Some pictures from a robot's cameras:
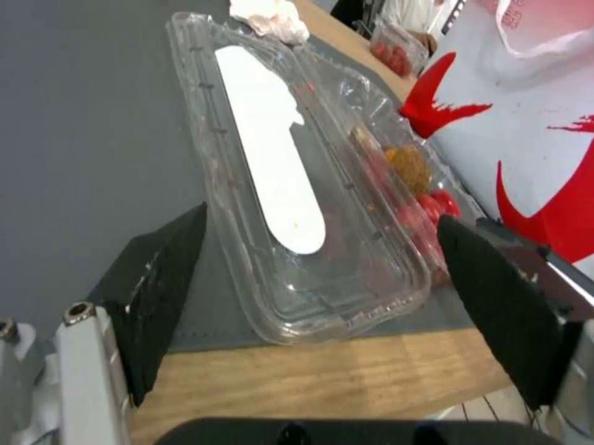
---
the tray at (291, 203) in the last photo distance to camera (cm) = 17.2
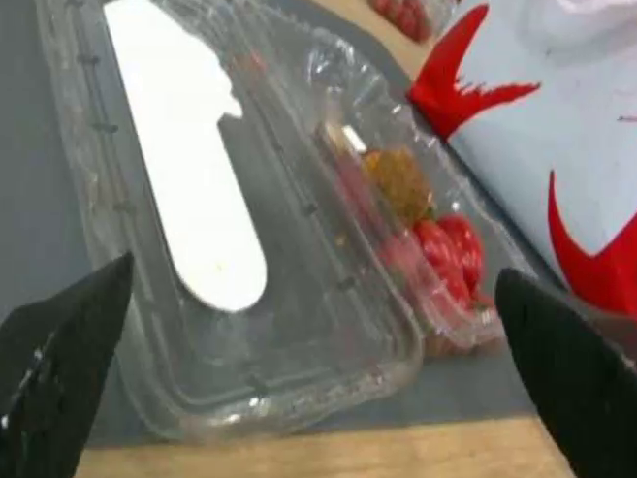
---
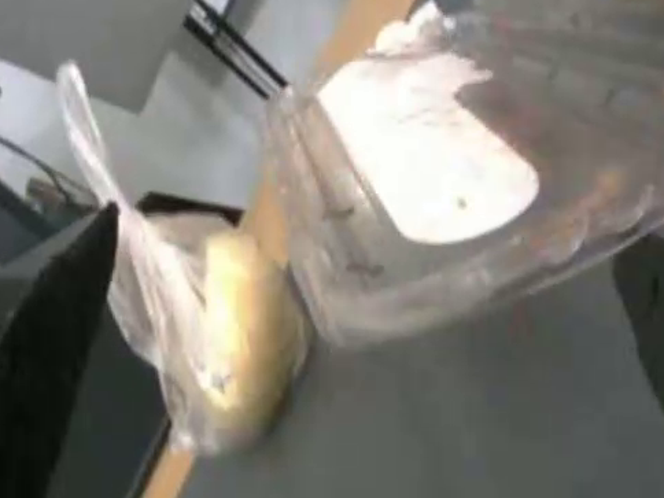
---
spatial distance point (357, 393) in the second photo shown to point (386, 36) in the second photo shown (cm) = 52.2
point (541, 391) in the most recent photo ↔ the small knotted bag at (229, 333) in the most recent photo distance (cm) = 16.1
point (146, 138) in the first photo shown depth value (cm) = 14.7
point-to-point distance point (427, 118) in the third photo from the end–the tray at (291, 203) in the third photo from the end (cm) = 31.3
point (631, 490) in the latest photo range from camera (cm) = 15.3
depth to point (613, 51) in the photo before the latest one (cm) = 31.9
